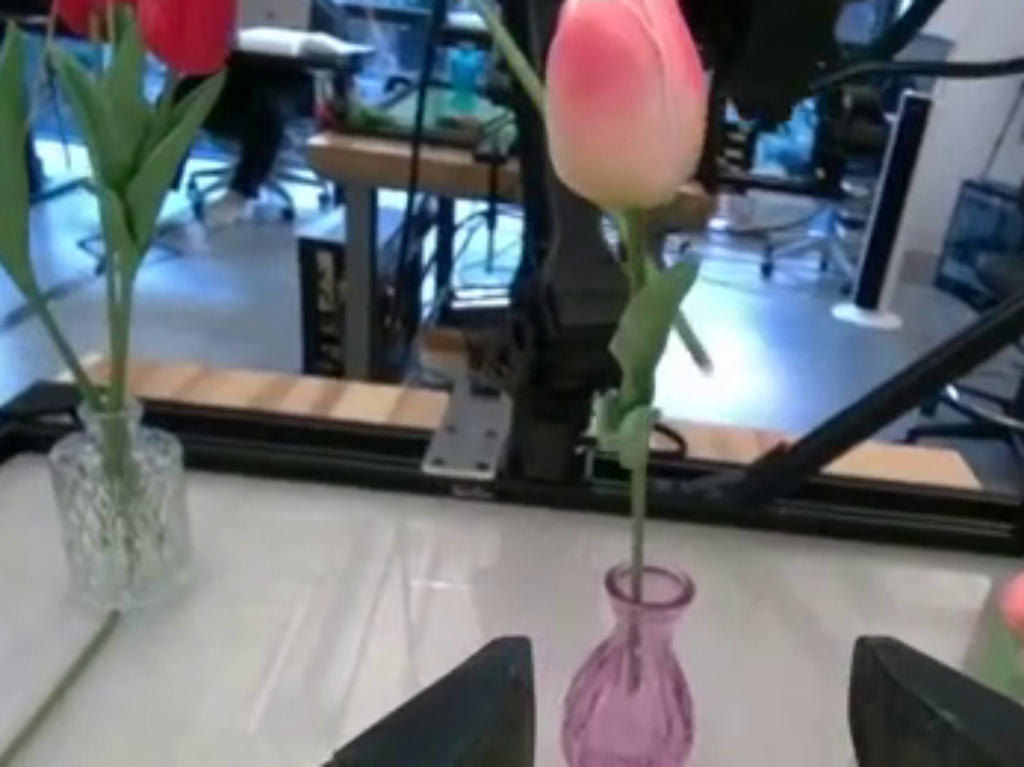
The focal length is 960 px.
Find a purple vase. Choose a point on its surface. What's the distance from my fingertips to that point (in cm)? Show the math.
Where the fingertips would meet: at (694, 686), depth ~ 11.0 cm
Purple vase: at (632, 703), depth ~ 39.8 cm
Forward = object depth - fingertip depth = 39.8 - 11.0 = 28.8 cm
Right of the fingertips ~ 0.1 cm
Down from the fingertips ~ 5.7 cm
Straight-line distance = sqrt(forward**2 + right**2 + down**2) = sqrt(28.8**2 + 0.1**2 + 5.7**2) = 29.4 cm
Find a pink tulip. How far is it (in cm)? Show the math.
Pixel: (627, 84)
Edge pixels: (547, 94), (706, 94)
Apparent span = 706 - 547 = 159 px
True span ~ 3.2 cm
Distance = focal length * true span / apparent span = 960 * 3.2 / 159 = 19.3 cm
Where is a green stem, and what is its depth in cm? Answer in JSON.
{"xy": [107, 626], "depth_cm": 49.9}
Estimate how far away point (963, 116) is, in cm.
392.2
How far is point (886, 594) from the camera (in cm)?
62.0
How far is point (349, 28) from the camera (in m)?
3.634
